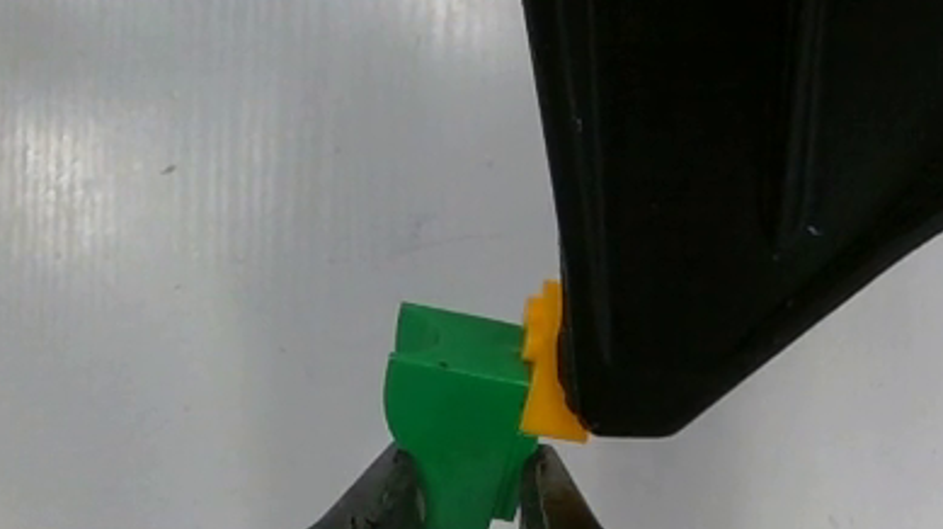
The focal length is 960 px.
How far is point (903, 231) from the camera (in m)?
0.098
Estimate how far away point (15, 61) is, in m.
0.278
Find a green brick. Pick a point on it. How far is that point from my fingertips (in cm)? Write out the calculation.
Where the fingertips would meet: at (470, 465), depth ≈ 14.9 cm
Green brick: at (454, 389), depth ≈ 13.4 cm
Forward = object depth - fingertip depth = 13.4 - 14.9 = -1.5 cm
Right of the fingertips ≈ -0.2 cm
Down from the fingertips ≈ -1.2 cm
Total distance = √(forward² + right² + down²) = √((-1.5)² + (-0.2)² + (-1.2)²) = 1.9 cm
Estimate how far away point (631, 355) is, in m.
0.114
